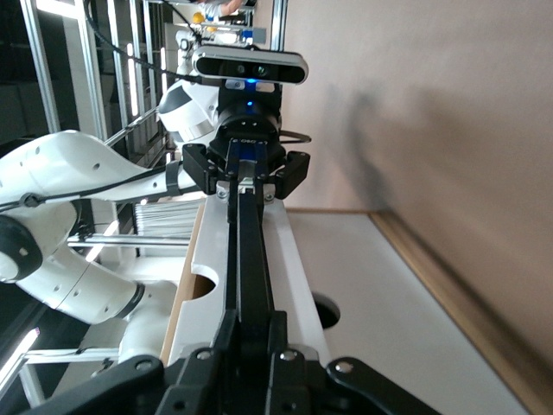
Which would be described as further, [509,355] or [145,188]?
[145,188]

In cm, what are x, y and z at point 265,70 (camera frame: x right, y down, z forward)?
(-1.2, -12.3, 29.6)

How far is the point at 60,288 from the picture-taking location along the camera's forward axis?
2.017ft

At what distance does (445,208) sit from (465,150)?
4.9cm

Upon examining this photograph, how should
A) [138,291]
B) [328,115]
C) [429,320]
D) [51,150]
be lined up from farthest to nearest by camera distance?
[138,291]
[328,115]
[51,150]
[429,320]

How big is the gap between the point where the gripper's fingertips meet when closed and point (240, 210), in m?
0.088

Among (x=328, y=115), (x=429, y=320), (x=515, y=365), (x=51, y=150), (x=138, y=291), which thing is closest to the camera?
(x=515, y=365)

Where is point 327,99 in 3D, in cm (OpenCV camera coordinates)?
(9.0, -20.3, 62.3)

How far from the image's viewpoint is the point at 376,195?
0.400 meters

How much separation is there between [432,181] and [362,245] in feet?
0.278

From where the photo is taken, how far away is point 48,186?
0.496 meters

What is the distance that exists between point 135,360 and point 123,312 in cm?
72.3

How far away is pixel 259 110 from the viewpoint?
317mm

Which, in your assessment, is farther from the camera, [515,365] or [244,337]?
[515,365]

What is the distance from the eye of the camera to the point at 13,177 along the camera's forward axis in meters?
0.491

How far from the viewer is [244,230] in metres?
0.208

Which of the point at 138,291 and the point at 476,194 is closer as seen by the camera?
the point at 476,194

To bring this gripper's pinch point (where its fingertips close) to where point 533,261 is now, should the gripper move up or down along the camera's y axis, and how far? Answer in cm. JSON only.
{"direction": "up", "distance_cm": 3.0}

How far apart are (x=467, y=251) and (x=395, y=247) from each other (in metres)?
0.084

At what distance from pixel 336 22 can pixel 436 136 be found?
394mm

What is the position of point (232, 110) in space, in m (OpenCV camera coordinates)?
(-0.044, -0.093, 0.316)

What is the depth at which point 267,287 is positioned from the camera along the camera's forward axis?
0.169 metres

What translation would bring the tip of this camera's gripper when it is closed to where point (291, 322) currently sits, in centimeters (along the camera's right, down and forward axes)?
(1.8, 0.1, 1.3)

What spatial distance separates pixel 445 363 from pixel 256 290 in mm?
127

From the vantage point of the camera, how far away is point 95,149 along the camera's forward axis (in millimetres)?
500

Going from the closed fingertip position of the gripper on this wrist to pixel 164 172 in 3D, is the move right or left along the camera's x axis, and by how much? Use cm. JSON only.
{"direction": "left", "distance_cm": 16.7}

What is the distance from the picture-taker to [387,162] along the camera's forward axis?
374 millimetres
